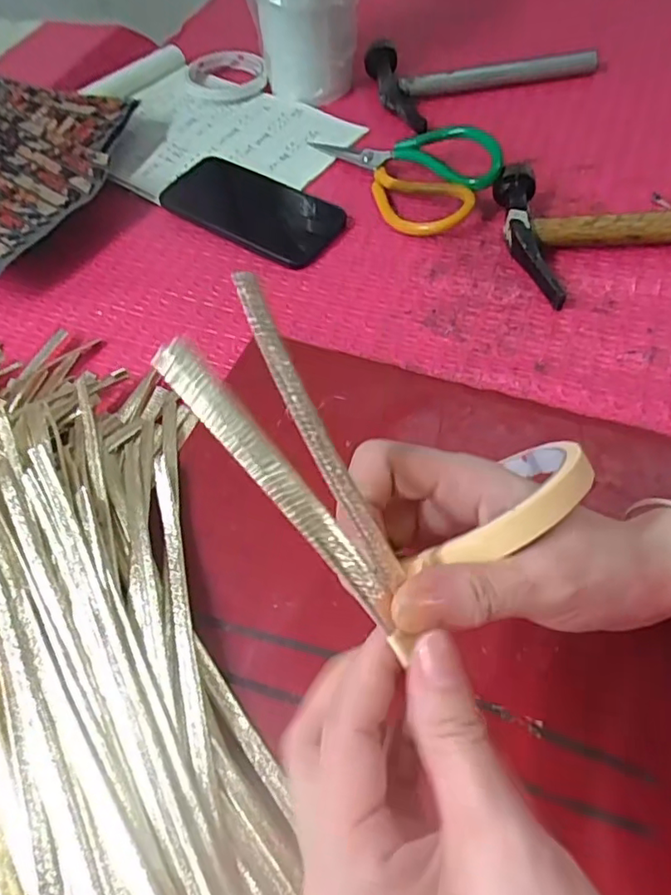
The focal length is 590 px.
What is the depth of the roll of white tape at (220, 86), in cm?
63.5
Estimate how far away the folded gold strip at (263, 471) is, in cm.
16.5
